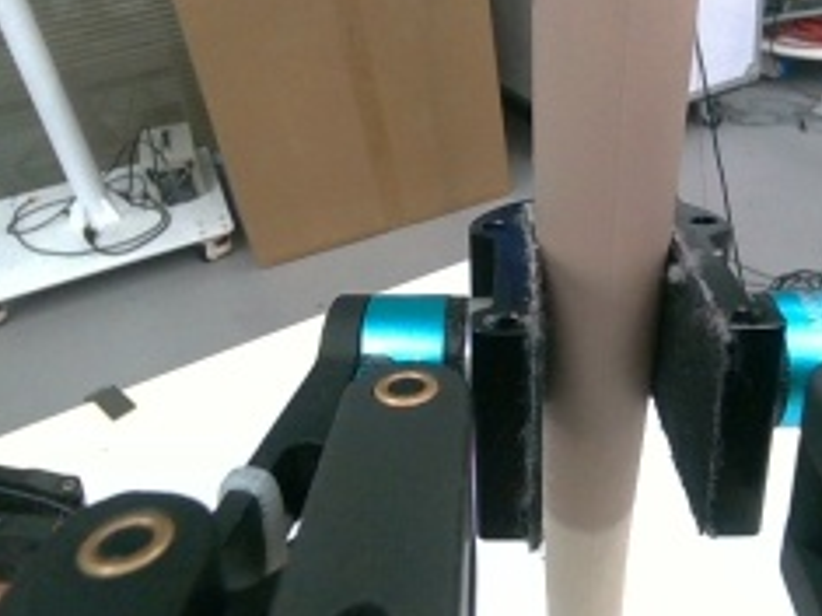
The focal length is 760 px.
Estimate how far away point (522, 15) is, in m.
2.353
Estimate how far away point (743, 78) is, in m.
2.696
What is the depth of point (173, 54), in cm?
230.9
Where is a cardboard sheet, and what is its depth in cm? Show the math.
Position in the image: (330, 43)
Opposite edges: (199, 84), (490, 40)
Size in the image = √((490 − 199)² + (84 − 40)²) = 294 px
Real size ≈ 74.6 cm
Distance from the camera = focal length × real size / size in the image = 760 × 74.6 / 294 = 192.8 cm
